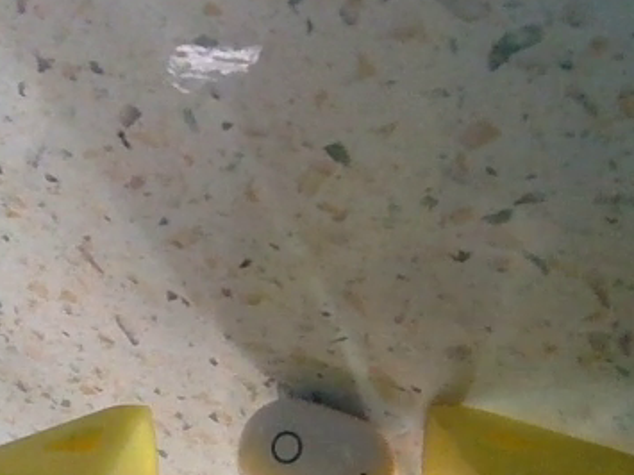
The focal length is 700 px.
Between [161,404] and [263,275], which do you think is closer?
[263,275]

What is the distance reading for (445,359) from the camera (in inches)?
3.38

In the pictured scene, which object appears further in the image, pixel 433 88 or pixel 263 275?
pixel 263 275

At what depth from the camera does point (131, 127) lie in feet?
0.269

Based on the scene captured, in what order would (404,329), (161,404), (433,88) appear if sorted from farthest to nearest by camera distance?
(161,404) > (404,329) > (433,88)

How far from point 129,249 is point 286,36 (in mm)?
43

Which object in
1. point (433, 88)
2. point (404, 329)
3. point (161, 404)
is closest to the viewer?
point (433, 88)

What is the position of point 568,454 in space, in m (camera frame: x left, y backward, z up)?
(-0.026, -0.077, -0.023)

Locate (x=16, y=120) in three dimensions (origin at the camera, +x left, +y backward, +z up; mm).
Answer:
(39, -89, 15)

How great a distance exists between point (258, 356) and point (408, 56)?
0.169ft

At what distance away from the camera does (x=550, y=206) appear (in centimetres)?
6.8

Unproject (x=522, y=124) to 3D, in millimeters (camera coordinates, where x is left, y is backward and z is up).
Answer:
(-19, -64, 10)

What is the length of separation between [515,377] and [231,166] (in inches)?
1.61

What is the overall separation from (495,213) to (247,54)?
30 mm

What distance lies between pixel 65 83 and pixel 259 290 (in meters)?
0.035

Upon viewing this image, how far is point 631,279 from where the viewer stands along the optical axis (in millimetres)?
70

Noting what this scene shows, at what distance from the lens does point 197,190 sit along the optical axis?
84 mm

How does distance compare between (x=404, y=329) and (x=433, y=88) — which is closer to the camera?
(x=433, y=88)

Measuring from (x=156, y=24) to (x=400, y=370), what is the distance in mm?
51

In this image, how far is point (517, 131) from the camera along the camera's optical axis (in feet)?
0.212

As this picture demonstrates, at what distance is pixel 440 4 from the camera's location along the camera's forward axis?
60 mm

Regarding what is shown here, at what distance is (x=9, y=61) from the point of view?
83mm

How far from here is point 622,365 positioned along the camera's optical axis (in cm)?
7.7
